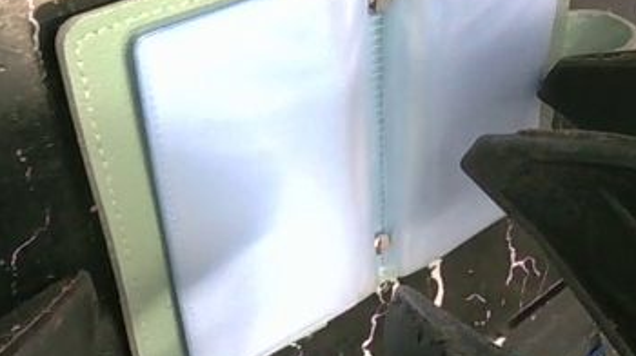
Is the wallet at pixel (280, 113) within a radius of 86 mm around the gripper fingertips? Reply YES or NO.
YES.
